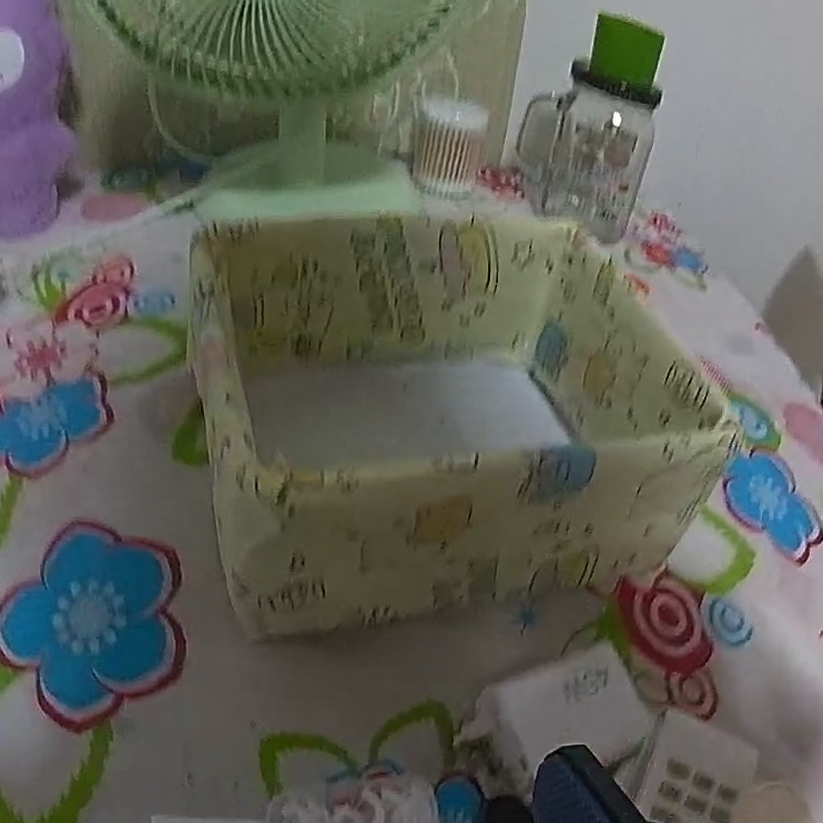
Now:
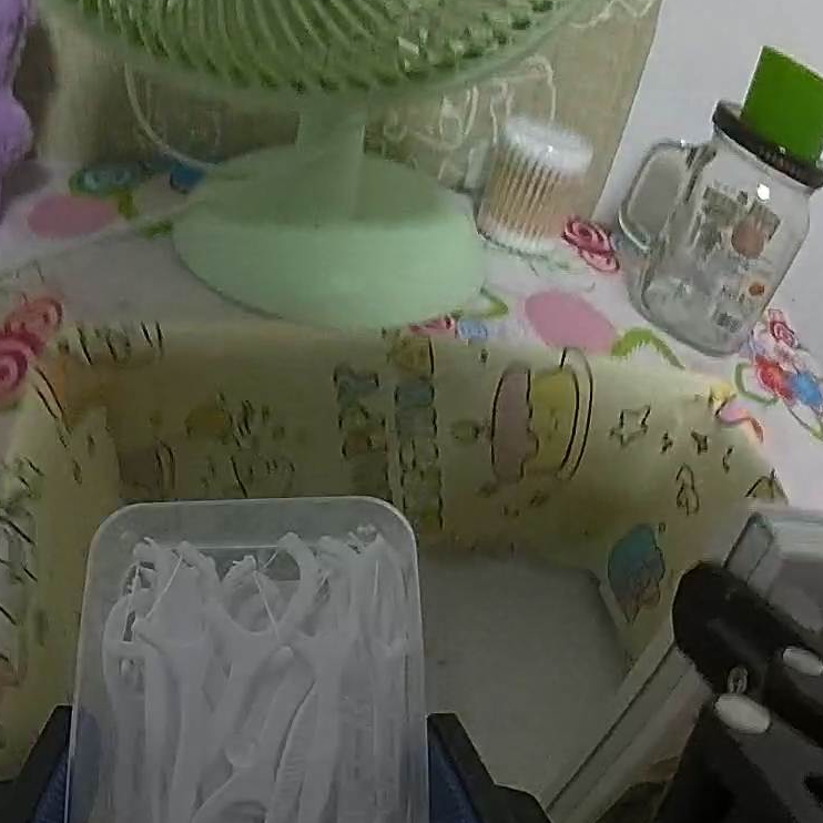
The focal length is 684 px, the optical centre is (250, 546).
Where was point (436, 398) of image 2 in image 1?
[407, 248]
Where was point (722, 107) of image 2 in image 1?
[576, 63]
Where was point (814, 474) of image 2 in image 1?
[694, 314]
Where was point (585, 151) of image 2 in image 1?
[483, 114]
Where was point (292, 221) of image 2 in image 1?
[283, 189]
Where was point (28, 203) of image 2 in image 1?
[75, 202]
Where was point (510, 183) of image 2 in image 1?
[432, 146]
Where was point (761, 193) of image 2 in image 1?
[616, 119]
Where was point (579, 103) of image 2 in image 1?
[475, 79]
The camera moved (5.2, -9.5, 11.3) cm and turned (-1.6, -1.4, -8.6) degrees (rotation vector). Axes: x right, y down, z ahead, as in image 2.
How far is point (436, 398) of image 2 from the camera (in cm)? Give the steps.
Same point in image 1: (407, 248)
Lens distortion: too large to triangulate
Depth ≈ 17.0 cm
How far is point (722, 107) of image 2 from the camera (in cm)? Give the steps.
Same point in image 1: (576, 63)
Lens distortion: too large to triangulate
Depth ≈ 23.5 cm
